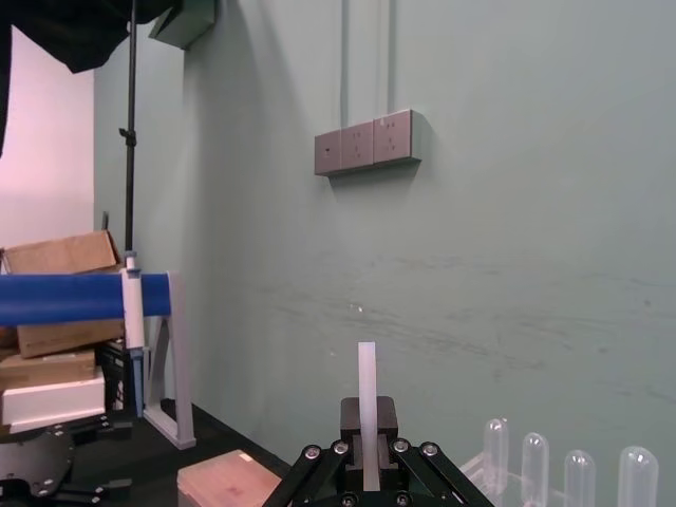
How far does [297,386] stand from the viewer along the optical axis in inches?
40.55

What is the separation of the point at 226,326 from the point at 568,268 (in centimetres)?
99.1

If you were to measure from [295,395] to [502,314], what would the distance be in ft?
1.93

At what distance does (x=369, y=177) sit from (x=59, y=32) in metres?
0.90

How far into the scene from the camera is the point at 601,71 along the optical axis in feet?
1.83

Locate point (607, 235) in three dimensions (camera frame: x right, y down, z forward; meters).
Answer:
(0.355, -0.034, 0.551)

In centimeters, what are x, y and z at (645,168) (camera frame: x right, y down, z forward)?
(38.4, -11.6, 52.1)

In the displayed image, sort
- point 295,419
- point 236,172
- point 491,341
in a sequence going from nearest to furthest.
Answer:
point 491,341
point 295,419
point 236,172

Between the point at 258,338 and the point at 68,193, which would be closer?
the point at 258,338

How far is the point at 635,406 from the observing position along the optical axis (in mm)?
528

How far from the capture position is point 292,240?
1.05m

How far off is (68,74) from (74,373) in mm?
1742

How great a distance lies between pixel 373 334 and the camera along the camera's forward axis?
85.0 cm

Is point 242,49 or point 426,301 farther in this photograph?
point 242,49

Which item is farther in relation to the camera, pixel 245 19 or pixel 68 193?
pixel 68 193

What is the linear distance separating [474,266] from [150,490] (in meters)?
0.57

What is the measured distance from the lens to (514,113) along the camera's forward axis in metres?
0.64

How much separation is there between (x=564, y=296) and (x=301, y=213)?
621 mm

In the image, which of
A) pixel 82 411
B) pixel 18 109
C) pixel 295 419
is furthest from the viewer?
pixel 18 109

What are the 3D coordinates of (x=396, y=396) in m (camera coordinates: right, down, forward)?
(0.105, 0.265, 0.806)

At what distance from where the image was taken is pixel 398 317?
0.80 metres

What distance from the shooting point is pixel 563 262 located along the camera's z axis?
59.1cm

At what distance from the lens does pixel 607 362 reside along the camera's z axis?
55.0cm
